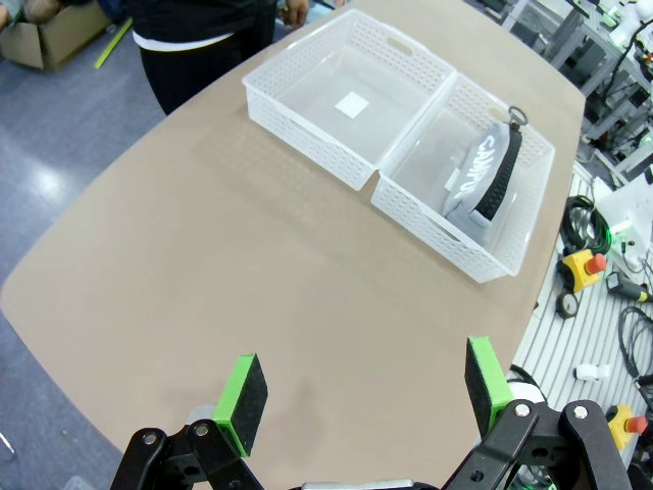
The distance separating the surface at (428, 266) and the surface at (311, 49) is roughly 378 millimeters.
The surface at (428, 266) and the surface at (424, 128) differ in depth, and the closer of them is the surface at (428, 266).
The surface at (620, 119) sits 1954 millimeters from the camera.
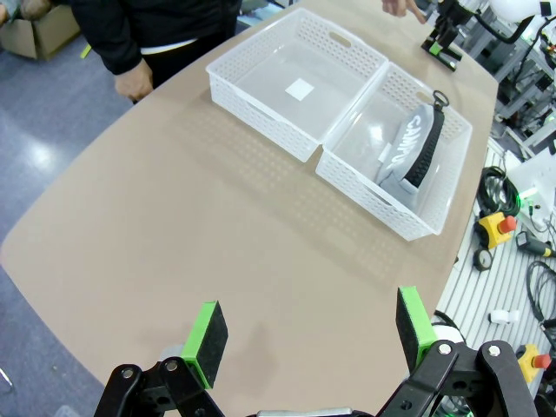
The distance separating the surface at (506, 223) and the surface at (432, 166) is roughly 285 millimeters.
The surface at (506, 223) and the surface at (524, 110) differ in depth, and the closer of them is the surface at (506, 223).
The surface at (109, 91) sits 1526 millimeters from the camera.
